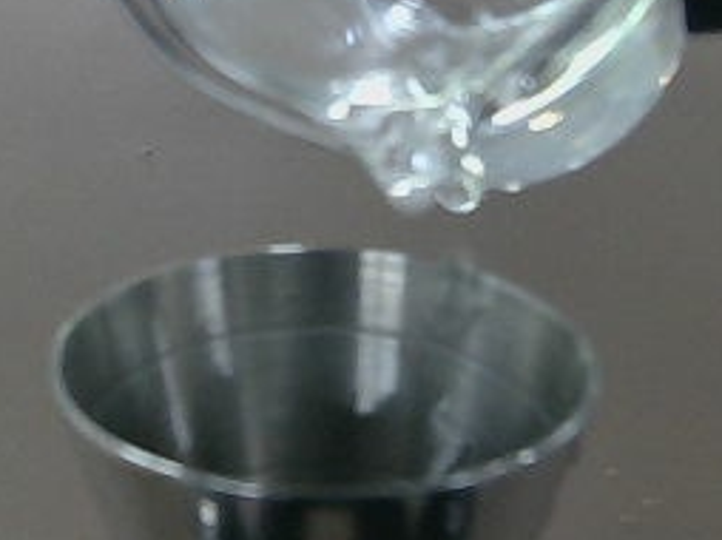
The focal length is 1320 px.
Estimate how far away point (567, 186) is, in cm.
44.7
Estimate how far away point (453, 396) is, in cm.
13.1
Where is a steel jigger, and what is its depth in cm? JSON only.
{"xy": [325, 504], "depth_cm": 9.9}
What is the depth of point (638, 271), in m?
0.40
